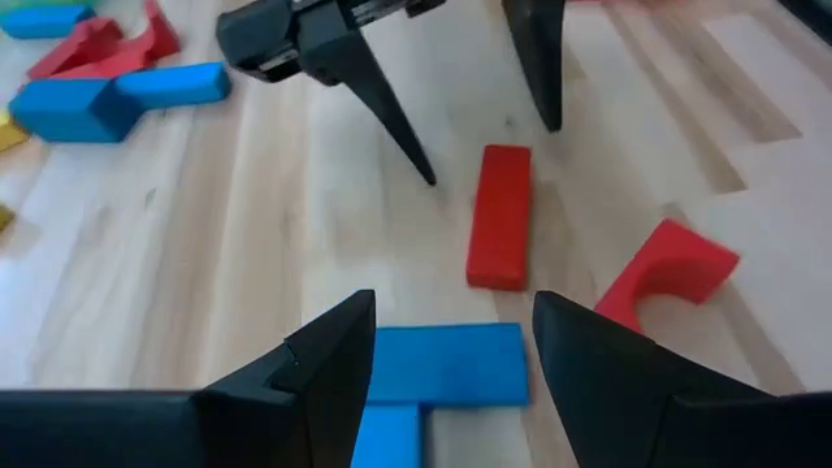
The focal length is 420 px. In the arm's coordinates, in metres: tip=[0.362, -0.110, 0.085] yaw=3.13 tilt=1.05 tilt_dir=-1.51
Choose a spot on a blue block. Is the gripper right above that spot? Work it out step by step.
Blue block: pixel (442, 364)
Spot straight below the gripper: (467, 389)
Error right in the image ≈ -0.009 m
Error up in the image ≈ 0.010 m
Image right, in the arm's axes = (cos(yaw), sin(yaw)) = (cos(3.13), sin(3.13)) = (-1.000, 0.012)
Image up, in the arm's axes = (-sin(yaw), cos(yaw)) = (-0.012, -1.000)
Move = error right × image right + error up × image up = -0.009 × (-1.000, 0.012) + 0.010 × (-0.012, -1.000) = (0.009, -0.010) m
Goal = tip + move = (0.362, -0.110) + (0.009, -0.010) = (0.371, -0.120) m
Length of the move = √(0.009² + (-0.010)²) = 0.013 m
Lined up (within 0.02 m)? 0.013 < 0.02, so yes
